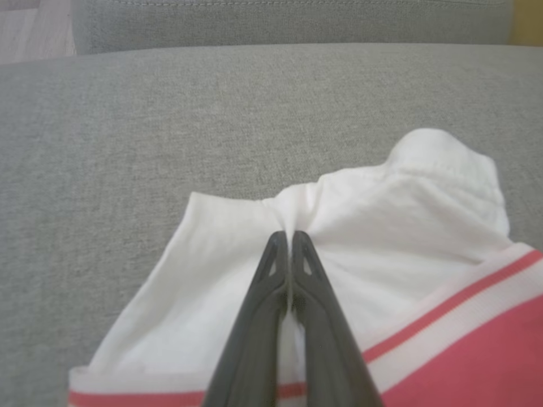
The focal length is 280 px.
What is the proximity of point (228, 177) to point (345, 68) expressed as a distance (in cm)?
10.6

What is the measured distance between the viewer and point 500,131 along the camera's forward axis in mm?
143

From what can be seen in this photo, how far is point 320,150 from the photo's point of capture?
130 mm

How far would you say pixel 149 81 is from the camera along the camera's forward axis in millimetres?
152

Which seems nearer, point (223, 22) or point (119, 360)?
point (119, 360)

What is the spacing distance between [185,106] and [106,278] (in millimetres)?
88

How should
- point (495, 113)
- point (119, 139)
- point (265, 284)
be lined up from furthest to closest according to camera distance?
point (495, 113) → point (119, 139) → point (265, 284)

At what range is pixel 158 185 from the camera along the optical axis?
0.383 feet

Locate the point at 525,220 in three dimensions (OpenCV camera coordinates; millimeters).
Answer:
(114, 8, 114)

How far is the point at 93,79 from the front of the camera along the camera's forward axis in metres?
0.151

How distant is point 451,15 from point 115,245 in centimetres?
41.9

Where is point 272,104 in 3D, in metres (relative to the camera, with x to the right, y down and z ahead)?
(0.001, -0.051, 0.145)

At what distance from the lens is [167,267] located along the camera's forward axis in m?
0.096

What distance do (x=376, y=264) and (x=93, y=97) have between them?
0.154 metres

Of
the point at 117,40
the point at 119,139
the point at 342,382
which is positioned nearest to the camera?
the point at 342,382

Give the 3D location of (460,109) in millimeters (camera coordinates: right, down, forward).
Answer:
(107, -53, 150)

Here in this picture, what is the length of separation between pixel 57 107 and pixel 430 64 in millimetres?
215

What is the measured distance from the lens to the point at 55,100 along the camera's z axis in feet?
0.464

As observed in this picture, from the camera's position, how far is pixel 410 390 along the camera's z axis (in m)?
0.077

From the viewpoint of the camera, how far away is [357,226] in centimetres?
9.7

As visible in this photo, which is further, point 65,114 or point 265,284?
point 65,114

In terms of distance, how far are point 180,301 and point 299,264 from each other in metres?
0.042

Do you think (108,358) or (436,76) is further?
(436,76)
